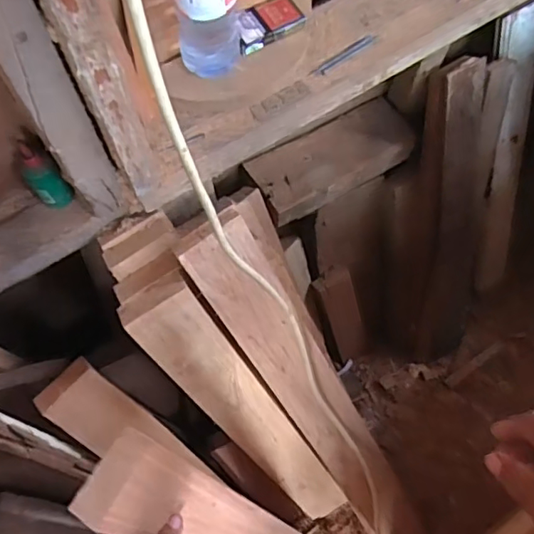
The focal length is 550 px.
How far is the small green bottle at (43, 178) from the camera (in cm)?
64.5
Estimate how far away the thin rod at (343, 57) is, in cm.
73.2
